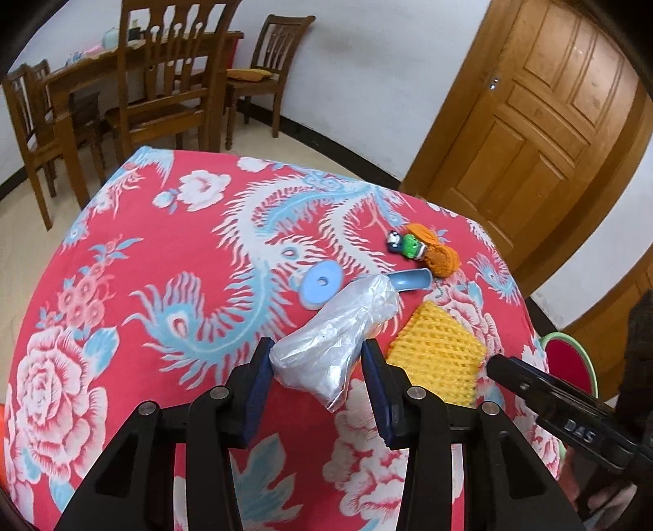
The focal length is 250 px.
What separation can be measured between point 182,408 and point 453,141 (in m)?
1.61

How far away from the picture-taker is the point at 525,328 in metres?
0.25

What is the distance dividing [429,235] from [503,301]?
141 millimetres

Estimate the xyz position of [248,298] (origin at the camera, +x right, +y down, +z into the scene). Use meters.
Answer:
(-0.053, 0.014, 0.178)

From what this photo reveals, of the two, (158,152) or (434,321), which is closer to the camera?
(434,321)

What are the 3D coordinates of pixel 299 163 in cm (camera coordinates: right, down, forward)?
(-13.1, -69.2, 139.1)

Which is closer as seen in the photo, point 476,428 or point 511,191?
point 476,428

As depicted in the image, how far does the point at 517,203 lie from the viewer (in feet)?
3.55

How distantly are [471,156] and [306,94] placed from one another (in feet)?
3.60

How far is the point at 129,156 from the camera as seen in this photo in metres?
0.62

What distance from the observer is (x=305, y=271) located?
207 millimetres

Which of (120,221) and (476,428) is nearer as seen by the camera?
(476,428)

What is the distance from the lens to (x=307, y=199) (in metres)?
0.27

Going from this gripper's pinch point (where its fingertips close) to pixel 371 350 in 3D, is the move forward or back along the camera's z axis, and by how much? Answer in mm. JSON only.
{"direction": "back", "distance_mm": 22}

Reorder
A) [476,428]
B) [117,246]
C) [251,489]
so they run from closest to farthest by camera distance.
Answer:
[476,428] < [251,489] < [117,246]

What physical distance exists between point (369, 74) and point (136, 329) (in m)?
1.51

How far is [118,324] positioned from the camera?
0.13 metres

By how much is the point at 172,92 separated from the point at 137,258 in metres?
0.82

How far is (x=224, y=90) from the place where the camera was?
2.805ft

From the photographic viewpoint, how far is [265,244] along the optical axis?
0.695 ft

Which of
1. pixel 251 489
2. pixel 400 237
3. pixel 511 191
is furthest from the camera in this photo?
pixel 511 191

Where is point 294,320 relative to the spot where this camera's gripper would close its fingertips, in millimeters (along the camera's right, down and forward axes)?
(-19, -5, 47)

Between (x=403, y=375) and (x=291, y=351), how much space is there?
49 mm

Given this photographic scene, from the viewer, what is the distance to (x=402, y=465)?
0.426 feet

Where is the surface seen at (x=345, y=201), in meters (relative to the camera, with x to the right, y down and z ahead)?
(0.028, -0.091, 0.283)

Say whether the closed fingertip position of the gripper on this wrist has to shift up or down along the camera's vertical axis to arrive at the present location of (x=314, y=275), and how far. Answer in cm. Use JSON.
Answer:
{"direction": "up", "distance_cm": 3.8}

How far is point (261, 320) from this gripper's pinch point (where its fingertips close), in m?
0.06
